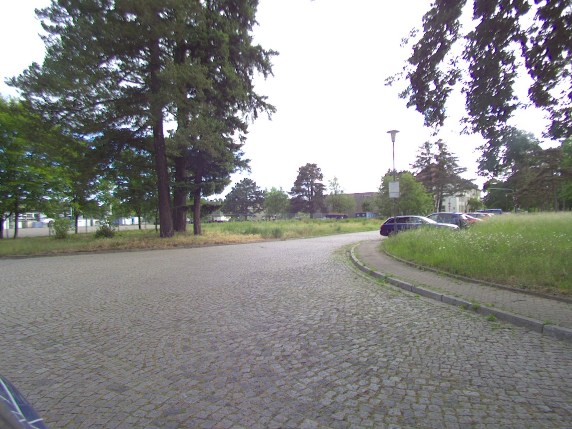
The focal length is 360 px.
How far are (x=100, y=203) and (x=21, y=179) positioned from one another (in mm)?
8000

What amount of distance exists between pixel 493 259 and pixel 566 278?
8.42 feet

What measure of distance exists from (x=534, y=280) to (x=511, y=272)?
0.57 metres

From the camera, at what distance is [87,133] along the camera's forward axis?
1714 cm

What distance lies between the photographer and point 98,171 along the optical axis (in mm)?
22044

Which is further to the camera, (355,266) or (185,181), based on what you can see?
(185,181)

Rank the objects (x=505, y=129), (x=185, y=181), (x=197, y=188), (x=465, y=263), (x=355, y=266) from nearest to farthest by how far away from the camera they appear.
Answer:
(x=505, y=129) < (x=465, y=263) < (x=355, y=266) < (x=197, y=188) < (x=185, y=181)

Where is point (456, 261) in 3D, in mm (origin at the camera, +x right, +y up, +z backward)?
(4372, -1178, -9121)

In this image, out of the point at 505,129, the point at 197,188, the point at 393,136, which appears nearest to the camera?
the point at 505,129

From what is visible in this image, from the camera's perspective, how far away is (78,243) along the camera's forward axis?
2361 cm

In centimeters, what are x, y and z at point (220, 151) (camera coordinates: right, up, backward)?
(-367, 344, -1988)

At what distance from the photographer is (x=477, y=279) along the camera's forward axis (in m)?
7.86

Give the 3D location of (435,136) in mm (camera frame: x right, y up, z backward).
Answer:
(3434, 1741, -8132)

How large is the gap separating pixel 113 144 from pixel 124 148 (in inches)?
40.9

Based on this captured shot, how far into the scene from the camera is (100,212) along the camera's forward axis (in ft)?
123

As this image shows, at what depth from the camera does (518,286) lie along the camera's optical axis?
689 centimetres

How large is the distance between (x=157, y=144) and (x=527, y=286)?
19056 millimetres

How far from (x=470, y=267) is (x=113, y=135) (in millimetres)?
20135

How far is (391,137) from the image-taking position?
16932 mm

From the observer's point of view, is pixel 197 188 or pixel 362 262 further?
pixel 197 188

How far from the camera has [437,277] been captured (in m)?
8.68

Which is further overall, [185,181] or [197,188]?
[185,181]

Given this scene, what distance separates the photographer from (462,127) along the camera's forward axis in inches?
296
